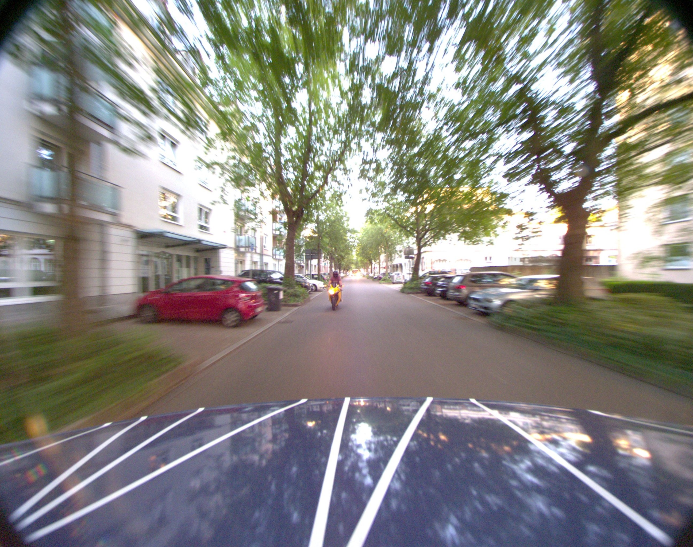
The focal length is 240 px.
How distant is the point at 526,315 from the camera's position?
5914 millimetres

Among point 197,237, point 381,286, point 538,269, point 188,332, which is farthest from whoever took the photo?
point 381,286

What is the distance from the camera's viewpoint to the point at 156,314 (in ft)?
22.6

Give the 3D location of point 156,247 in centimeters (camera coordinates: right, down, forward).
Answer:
(-1030, -155, 1310)

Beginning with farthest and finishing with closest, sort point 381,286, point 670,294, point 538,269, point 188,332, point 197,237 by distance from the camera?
point 381,286, point 538,269, point 197,237, point 670,294, point 188,332

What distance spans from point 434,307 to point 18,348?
1242 centimetres

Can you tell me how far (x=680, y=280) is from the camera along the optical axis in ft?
46.7

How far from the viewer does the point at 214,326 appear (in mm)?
7603

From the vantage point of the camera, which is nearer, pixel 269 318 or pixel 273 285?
pixel 269 318

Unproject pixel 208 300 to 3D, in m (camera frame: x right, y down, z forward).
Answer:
(-4.38, 0.76, 7.65)

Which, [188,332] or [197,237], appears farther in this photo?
[197,237]

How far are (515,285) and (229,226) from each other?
59.3ft

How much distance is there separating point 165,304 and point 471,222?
13.2 m

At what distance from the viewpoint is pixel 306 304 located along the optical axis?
43.1ft

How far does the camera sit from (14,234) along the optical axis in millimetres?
6605

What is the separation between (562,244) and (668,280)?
56.6 ft

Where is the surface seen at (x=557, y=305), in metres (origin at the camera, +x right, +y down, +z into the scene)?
(4.97, 0.69, 5.77)

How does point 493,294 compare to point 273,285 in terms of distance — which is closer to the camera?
point 493,294

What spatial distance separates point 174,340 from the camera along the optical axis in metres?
5.99

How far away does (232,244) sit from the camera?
18556mm

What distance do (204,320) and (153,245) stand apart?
9086mm

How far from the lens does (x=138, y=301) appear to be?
6955 millimetres

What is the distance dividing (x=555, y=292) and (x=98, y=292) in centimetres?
1423
